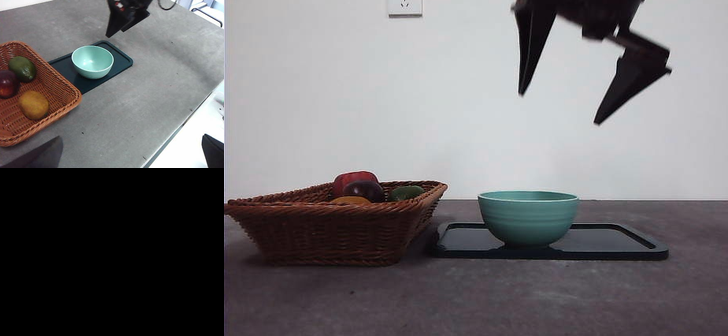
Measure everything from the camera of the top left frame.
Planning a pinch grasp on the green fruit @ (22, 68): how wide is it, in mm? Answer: 51 millimetres
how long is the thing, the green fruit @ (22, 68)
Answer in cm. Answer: 7.4 centimetres
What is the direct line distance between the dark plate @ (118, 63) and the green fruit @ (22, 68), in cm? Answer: 28.6 centimetres
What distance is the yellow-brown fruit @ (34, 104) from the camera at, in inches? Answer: 16.5 inches
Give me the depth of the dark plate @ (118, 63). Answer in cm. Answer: 64.6 centimetres
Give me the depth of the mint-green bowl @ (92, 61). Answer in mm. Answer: 608 millimetres
